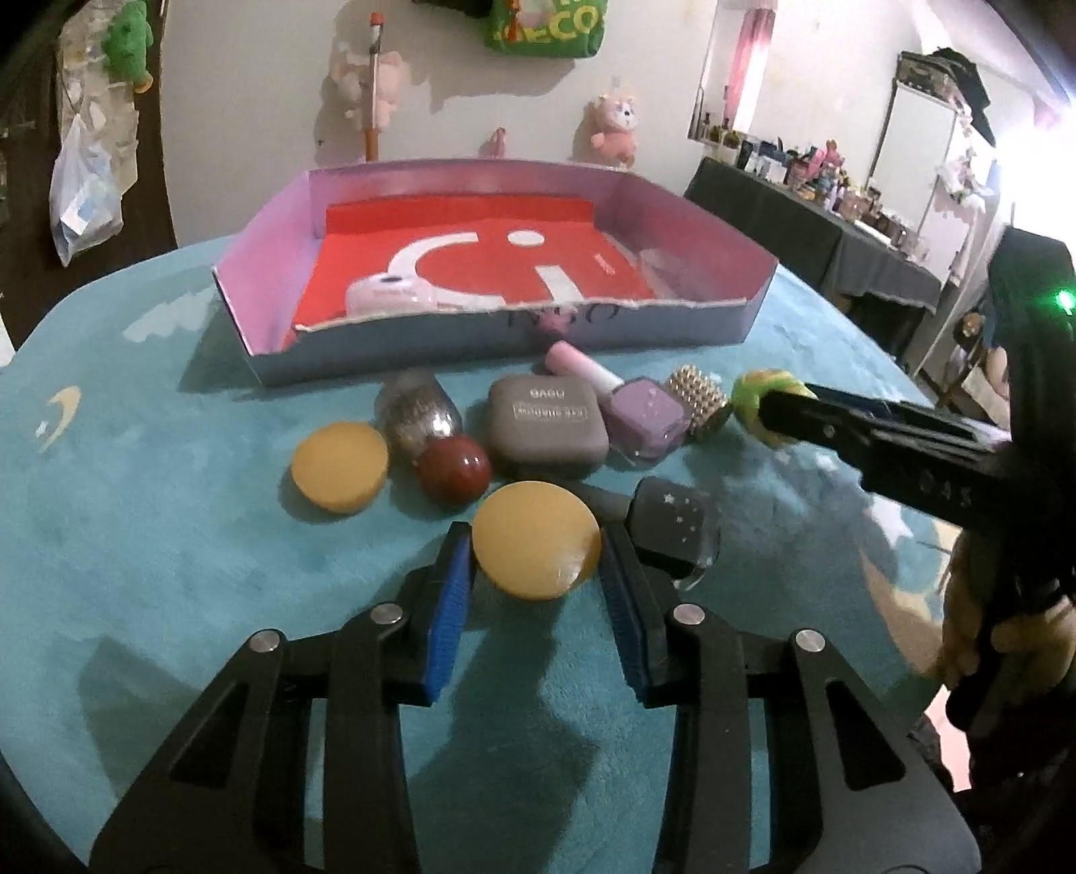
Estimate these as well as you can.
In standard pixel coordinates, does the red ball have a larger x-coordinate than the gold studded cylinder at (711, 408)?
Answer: No.
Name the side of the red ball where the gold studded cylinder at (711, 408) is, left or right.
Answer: Right.
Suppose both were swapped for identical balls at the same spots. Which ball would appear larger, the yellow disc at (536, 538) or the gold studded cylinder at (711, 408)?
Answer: The yellow disc.
